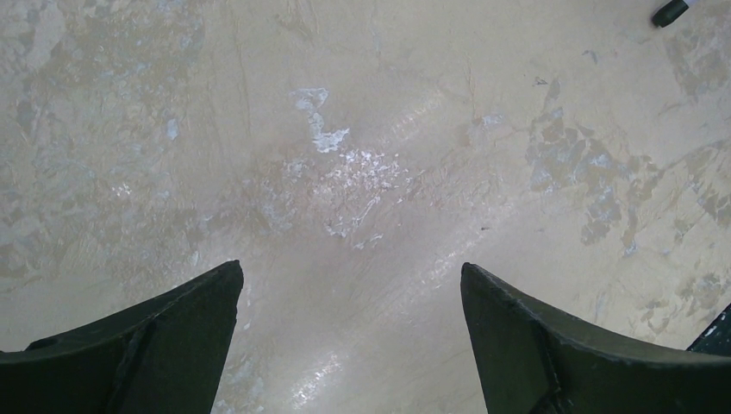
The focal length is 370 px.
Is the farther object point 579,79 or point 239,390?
point 579,79

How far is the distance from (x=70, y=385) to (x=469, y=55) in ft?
1.21

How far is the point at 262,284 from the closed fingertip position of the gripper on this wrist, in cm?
18.3

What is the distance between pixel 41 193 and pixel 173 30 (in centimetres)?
15.8

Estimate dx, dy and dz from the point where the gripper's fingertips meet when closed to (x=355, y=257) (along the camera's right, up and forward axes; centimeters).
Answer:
(-0.6, -1.7, 17.8)

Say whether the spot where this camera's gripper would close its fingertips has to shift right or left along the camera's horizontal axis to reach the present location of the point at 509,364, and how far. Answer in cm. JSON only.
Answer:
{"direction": "right", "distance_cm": 4.5}

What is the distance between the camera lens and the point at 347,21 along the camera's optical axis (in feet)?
1.06

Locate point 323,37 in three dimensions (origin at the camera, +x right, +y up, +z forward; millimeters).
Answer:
(-41, 149, 318)

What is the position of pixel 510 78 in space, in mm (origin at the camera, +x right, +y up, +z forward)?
(136, 129, 360)

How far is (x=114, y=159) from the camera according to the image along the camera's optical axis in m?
0.28

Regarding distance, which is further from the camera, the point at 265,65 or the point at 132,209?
the point at 265,65

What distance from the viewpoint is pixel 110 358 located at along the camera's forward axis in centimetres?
7.1

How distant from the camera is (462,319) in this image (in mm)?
350

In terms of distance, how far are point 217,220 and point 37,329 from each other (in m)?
0.15

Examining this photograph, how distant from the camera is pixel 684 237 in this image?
412 millimetres

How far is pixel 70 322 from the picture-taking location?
275 mm

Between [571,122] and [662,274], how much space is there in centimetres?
20.1

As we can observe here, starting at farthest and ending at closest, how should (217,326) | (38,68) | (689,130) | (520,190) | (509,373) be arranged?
(689,130) > (520,190) > (38,68) > (217,326) > (509,373)

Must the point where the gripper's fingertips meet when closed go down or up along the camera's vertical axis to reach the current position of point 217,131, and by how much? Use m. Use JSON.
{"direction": "up", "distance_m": 0.088}

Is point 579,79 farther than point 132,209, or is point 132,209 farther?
point 579,79

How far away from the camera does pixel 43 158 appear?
0.27 metres

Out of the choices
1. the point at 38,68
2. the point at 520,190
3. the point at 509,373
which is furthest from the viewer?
the point at 520,190

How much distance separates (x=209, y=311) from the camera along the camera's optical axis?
0.12 meters

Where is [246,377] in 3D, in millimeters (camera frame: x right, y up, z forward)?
(-104, -138, 305)

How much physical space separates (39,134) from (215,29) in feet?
0.50

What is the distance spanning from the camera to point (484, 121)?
1.161 ft

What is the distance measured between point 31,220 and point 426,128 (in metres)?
0.32
